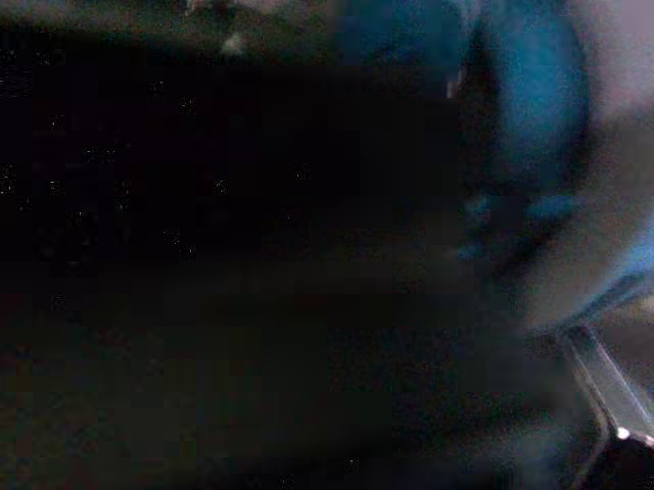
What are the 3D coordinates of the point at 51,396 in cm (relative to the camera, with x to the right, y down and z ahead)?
(-4.7, 2.6, 6.9)

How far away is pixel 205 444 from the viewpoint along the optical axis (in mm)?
74

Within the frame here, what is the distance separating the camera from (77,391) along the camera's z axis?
0.233ft

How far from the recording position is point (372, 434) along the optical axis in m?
0.081

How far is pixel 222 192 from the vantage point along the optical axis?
8.6 cm

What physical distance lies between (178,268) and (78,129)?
0.033 metres

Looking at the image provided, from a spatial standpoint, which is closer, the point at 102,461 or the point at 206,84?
the point at 102,461

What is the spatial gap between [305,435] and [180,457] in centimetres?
2.2

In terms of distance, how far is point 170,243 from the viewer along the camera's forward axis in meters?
0.083

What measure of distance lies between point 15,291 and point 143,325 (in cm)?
2.2

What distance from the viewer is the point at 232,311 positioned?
0.085m

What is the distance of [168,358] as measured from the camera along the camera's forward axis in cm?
7.9

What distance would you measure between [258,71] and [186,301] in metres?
0.052

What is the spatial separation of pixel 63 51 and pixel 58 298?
48 millimetres

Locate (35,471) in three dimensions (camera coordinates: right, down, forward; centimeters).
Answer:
(-4.5, 3.5, 6.3)

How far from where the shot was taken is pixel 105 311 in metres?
0.078

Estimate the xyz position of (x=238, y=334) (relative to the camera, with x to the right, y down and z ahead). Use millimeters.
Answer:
(-19, 18, 84)

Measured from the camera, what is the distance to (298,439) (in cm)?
7.7
